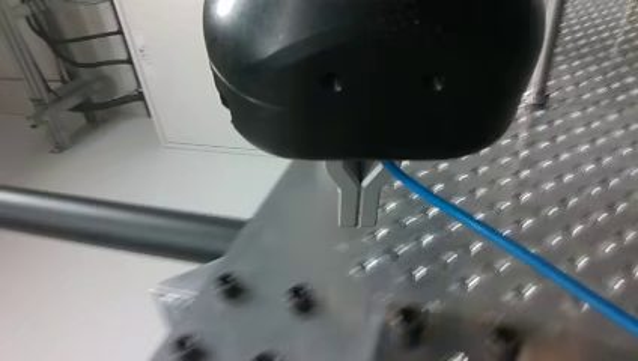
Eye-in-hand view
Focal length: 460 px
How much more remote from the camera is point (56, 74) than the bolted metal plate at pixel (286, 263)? 1.603 m
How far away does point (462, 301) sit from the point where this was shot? 0.169 m
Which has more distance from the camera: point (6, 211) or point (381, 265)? Point (6, 211)
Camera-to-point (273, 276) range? 0.188 m
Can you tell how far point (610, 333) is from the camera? 0.154 m
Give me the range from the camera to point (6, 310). 1.208 m
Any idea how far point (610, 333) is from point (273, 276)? 0.123 m
